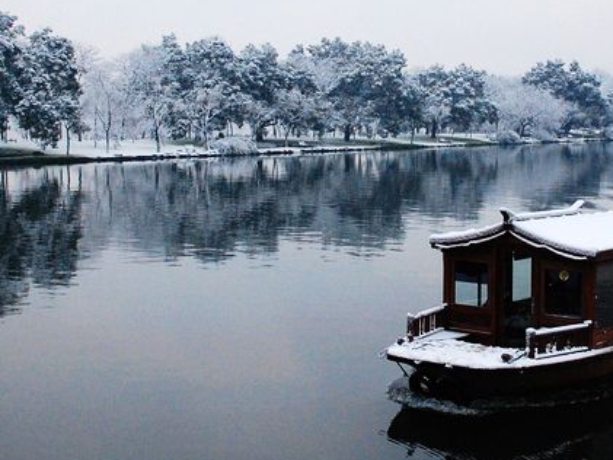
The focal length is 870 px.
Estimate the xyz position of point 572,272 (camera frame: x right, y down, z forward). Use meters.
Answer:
(5.54, 0.90, 17.75)

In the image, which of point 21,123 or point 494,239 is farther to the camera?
point 21,123

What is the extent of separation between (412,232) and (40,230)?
16.9 meters

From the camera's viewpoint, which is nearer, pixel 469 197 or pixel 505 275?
pixel 505 275

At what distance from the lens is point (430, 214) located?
151 feet

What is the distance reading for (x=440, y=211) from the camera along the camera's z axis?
47163 millimetres

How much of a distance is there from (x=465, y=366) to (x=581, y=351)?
2.61m

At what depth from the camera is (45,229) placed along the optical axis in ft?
136

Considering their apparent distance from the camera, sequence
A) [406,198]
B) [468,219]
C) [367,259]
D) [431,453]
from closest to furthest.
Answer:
1. [431,453]
2. [367,259]
3. [468,219]
4. [406,198]

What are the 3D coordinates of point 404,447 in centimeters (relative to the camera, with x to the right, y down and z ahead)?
(176, 388, 1575)

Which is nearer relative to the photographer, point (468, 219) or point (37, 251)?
point (37, 251)

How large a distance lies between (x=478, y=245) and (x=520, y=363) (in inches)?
121

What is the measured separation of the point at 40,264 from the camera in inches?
1316

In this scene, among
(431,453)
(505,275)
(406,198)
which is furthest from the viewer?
(406,198)

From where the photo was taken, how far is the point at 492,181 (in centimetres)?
6583

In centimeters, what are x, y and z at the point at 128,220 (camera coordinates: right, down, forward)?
(-873, -52, 4446)

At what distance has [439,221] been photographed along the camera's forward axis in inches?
1700

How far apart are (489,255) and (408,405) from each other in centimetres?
356

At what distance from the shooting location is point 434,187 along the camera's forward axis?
200ft

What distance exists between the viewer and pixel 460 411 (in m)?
17.2

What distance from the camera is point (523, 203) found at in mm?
51346

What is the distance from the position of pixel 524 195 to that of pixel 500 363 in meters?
40.8

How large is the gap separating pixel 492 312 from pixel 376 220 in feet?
84.1
